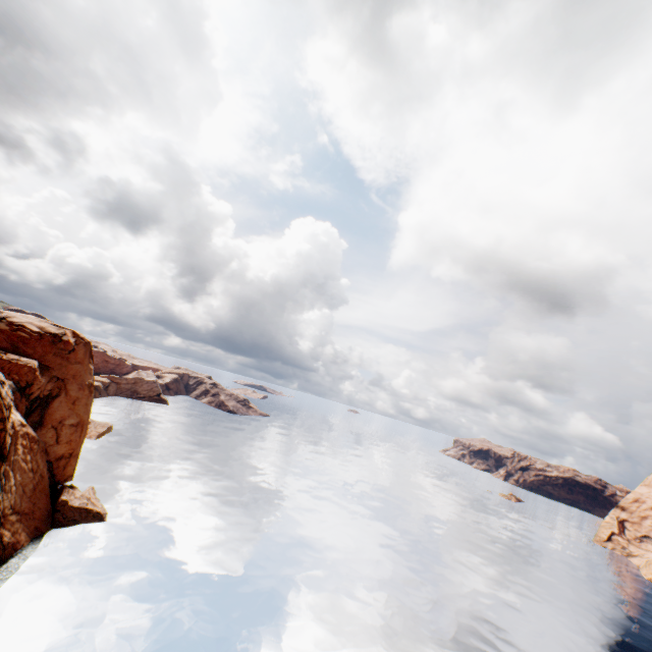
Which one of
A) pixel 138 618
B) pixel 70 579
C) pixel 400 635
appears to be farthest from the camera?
pixel 400 635

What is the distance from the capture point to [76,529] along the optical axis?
114 ft

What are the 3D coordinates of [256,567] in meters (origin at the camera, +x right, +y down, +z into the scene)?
(-7.85, 27.21, 36.66)

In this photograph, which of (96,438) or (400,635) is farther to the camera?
(96,438)

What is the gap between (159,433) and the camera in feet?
255

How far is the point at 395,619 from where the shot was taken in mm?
34500

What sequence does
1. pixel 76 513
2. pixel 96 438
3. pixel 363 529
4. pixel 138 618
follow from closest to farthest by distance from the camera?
pixel 138 618
pixel 76 513
pixel 363 529
pixel 96 438

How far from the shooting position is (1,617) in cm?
2291

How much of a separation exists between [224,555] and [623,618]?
60923mm

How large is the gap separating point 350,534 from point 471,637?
67.6 ft

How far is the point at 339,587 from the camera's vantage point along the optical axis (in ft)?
123

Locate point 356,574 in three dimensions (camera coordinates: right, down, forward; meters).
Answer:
(3.79, 31.27, 41.09)

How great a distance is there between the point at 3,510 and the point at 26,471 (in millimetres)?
4508

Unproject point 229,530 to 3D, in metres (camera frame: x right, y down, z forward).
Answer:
(-12.72, 26.98, 43.06)

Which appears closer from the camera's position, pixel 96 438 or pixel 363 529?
pixel 363 529

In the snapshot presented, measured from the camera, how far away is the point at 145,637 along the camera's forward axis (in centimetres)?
2453

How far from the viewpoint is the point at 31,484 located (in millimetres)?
32719

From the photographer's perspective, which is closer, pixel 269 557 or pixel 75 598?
pixel 75 598

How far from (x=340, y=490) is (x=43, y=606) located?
185ft

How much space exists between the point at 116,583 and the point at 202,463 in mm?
37706

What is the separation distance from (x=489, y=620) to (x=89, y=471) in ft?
188

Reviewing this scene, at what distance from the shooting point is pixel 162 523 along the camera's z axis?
40.2 m

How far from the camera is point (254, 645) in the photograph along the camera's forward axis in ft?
86.8
